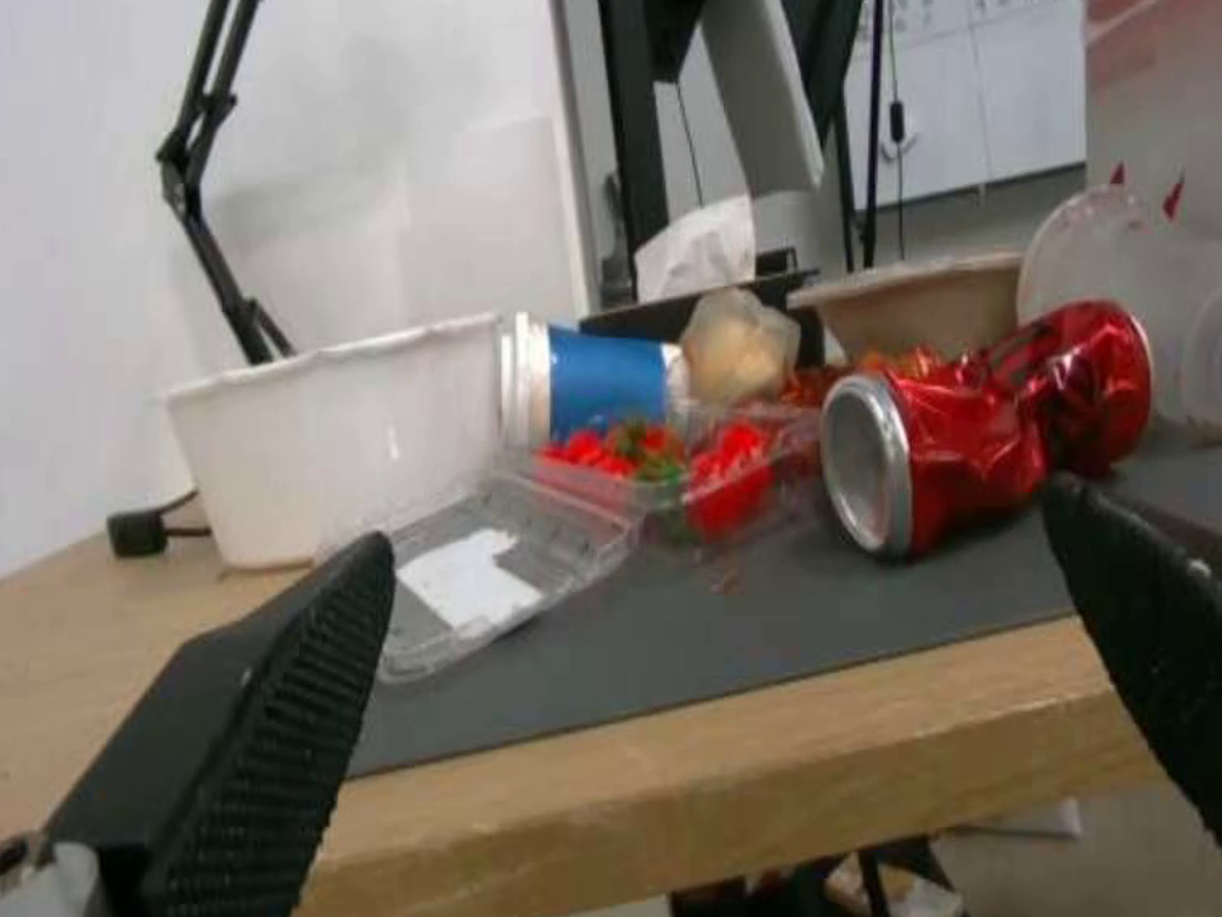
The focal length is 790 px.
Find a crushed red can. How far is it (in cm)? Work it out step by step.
Pixel: (949, 448)
Opposite edges: (825, 483), (1151, 378)
Apparent span = √((1151 - 825)² + (483 - 378)²) = 342 px
Real span ≈ 13.2 cm
Depth = focal length × real span / apparent span = 790 × 13.2 / 342 = 30.5 cm
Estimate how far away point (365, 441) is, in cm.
46.3
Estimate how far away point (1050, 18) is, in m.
2.56
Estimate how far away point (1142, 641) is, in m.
0.10
